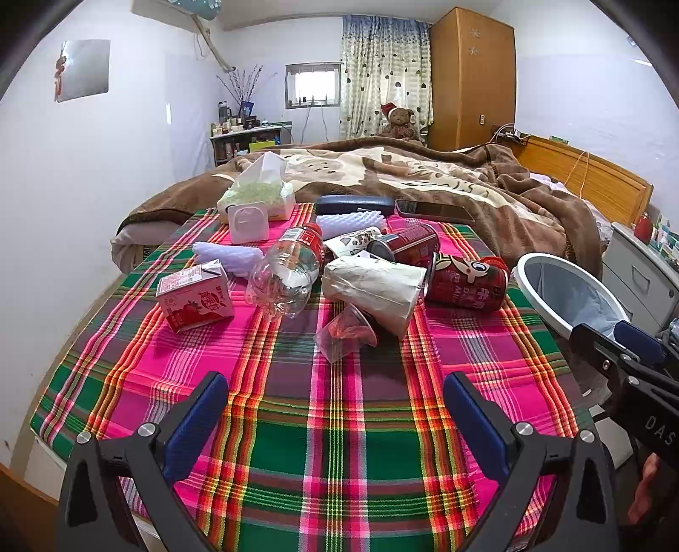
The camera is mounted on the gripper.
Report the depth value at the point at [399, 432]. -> 15.1 cm
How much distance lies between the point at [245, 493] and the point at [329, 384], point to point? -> 10.4 cm
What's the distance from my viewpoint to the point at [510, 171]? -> 113.3 cm
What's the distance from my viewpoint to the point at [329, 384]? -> 18.8 cm
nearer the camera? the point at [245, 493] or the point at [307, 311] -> The point at [245, 493]
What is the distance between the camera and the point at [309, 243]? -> 27.1 cm
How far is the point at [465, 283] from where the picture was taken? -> 23.7 cm
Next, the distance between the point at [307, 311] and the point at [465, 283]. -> 16.0 cm
